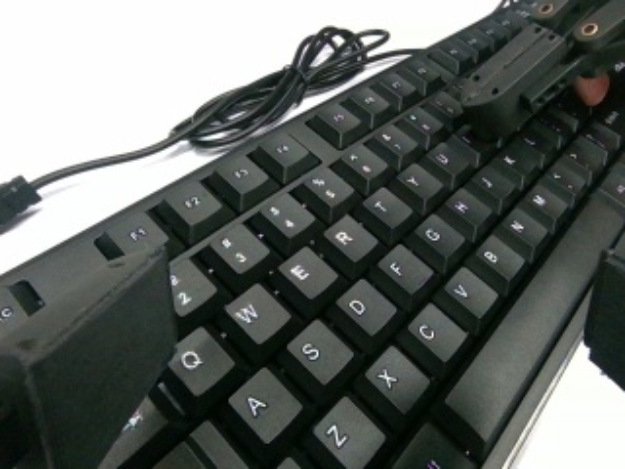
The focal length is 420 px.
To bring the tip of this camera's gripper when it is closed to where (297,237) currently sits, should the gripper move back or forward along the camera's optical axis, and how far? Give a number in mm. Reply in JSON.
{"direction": "forward", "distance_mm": 19}

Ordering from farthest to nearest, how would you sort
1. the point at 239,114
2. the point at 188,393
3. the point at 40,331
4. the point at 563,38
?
the point at 239,114
the point at 563,38
the point at 188,393
the point at 40,331

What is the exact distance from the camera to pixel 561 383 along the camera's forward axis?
0.426 ft

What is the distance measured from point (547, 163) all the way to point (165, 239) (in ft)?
0.502

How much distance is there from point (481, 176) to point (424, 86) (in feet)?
0.179

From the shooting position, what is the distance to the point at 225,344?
4.34 inches

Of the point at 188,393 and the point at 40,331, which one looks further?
the point at 188,393

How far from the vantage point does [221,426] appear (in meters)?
0.101

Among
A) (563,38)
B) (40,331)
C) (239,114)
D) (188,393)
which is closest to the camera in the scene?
(40,331)

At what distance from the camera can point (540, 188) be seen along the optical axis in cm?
15.7

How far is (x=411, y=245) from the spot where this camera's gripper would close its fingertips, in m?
0.029

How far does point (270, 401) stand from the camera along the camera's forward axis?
0.333 feet

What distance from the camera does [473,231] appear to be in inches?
5.57

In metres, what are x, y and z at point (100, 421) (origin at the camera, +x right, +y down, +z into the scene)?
(-0.031, 0.027, 0.064)

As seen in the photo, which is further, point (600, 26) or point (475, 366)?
point (600, 26)

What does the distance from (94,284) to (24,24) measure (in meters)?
0.206

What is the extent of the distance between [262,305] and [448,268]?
0.197ft

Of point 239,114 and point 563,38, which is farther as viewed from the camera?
point 239,114

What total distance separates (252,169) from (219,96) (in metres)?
0.064

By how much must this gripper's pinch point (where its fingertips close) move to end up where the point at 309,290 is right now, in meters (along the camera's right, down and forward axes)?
(-0.019, 0.009, 0.008)

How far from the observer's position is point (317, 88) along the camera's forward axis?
20.5 centimetres

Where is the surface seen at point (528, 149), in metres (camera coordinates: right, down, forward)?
(0.090, -0.035, 0.170)

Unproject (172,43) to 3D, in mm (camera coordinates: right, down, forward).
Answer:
(-70, -96, 217)

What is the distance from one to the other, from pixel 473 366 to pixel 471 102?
3.83 inches

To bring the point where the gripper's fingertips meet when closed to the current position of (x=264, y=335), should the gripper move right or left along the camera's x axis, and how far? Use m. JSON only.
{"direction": "left", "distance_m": 0.030}

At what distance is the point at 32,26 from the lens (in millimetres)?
211

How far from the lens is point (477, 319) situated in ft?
0.398
